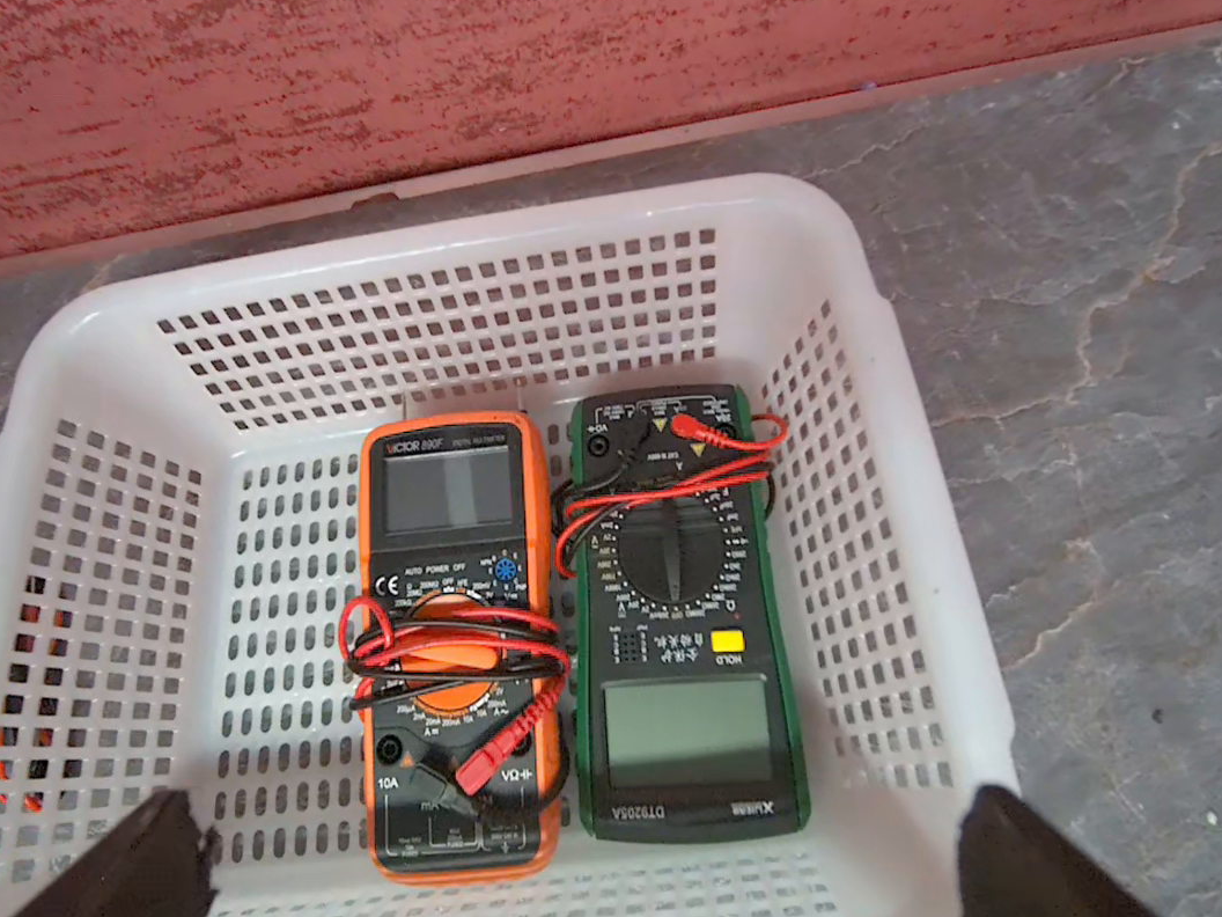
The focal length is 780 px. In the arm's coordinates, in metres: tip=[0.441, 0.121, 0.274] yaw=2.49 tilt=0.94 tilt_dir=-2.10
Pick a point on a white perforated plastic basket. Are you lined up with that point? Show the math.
White perforated plastic basket: at (46, 389)
Spot straight below the gripper: (663, 822)
Gap right in the picture ≈ -0.250 m
Gap up in the picture ≈ 0.150 m
Picture right, in the arm's axes = (cos(yaw), sin(yaw)) = (cos(2.49), sin(2.49)) = (-0.795, 0.606)
Picture up, in the arm's axes = (-sin(yaw), cos(yaw)) = (-0.606, -0.795)
Move = gap right × picture right + gap up × picture up = -0.250 × (-0.795, 0.606) + 0.150 × (-0.606, -0.795) = (0.108, -0.271) m
Target = tip + move = (0.441, 0.121) + (0.108, -0.271) = (0.549, -0.150) m
Length of the move = √(0.108² + (-0.271)²) = 0.292 m
Lined up (within 0.02 m)? 0.292 ≥ 0.02, so no
